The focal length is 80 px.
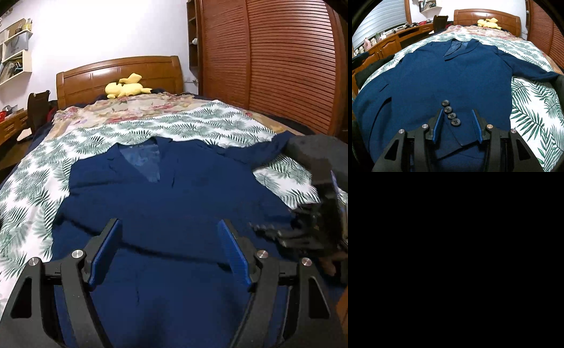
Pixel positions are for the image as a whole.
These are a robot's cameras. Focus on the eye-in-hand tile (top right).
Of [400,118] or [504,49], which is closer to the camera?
[400,118]

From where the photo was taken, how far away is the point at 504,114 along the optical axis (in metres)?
0.112

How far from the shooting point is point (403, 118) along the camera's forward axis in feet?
0.372

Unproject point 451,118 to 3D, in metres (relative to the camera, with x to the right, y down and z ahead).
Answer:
(-0.009, 0.040, 0.109)

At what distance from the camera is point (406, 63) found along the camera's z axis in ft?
0.886

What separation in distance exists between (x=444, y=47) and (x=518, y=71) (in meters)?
0.345

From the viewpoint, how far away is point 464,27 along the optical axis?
3.594 ft

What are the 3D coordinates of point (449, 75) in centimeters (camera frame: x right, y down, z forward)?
(-2.0, -3.6, 19.8)

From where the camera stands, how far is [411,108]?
129mm

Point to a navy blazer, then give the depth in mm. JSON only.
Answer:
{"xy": [444, 74], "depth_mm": 203}

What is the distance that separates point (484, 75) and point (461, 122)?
0.402 feet

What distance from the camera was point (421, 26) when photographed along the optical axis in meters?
1.093

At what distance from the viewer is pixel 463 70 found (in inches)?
8.14

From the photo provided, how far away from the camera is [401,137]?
2.19 inches

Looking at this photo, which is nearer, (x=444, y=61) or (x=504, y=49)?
(x=444, y=61)

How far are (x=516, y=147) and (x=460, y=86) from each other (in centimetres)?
14.2

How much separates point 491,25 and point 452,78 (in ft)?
4.888

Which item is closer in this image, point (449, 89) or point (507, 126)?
point (507, 126)
